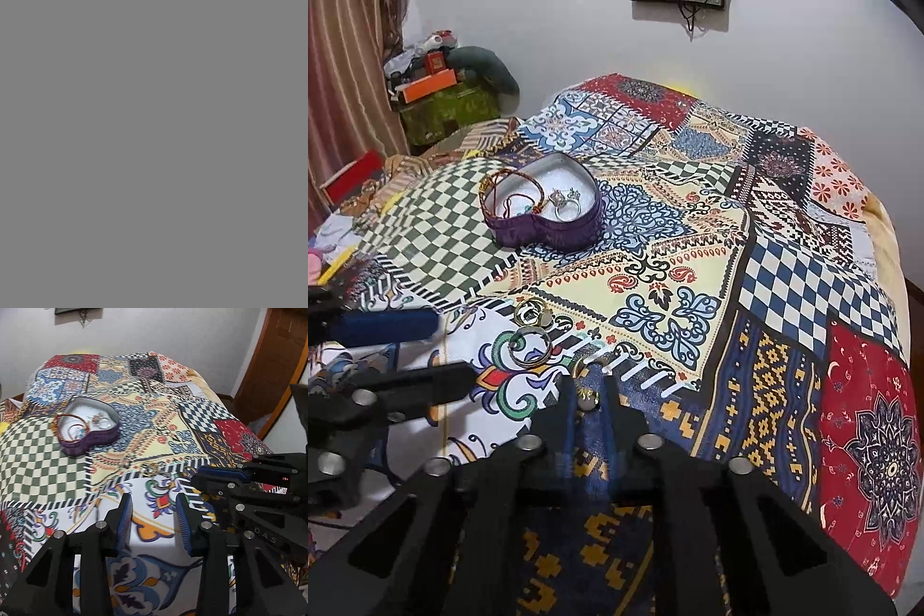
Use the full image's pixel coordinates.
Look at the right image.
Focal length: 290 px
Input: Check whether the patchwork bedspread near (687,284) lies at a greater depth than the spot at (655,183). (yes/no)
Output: No.
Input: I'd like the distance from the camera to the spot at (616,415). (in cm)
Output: 9.4 cm.
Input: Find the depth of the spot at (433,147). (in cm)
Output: 88.2 cm.
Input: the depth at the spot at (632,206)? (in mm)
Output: 255 mm.
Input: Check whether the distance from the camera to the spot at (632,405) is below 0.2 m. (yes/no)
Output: Yes.
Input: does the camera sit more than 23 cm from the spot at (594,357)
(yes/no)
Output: No.
